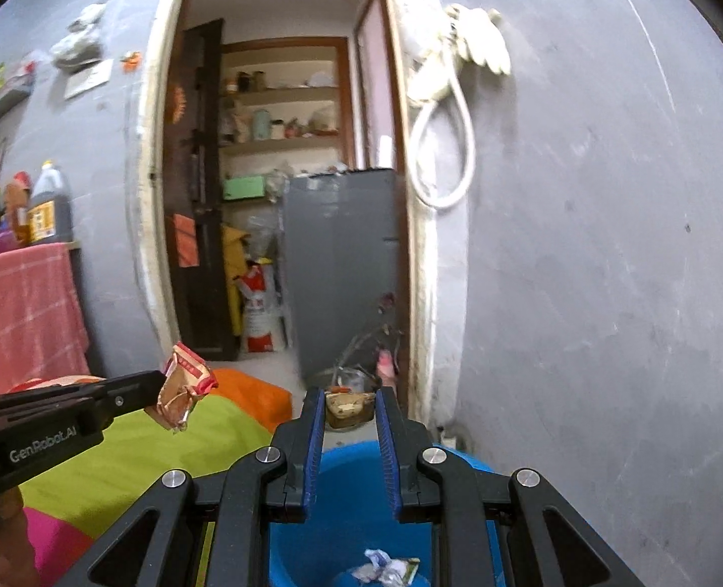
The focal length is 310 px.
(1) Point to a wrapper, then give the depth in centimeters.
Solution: x=185, y=386, 13.8cm
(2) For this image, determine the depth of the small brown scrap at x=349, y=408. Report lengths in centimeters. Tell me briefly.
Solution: The range from the camera to the small brown scrap at x=349, y=408 is 11.7cm.
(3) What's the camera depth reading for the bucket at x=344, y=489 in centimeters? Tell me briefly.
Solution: The distance from the camera to the bucket at x=344, y=489 is 34.0cm.
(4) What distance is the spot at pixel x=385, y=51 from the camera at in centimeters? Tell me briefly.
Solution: From where the picture was taken, the spot at pixel x=385, y=51 is about 77.1cm away.
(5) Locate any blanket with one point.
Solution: x=157, y=444
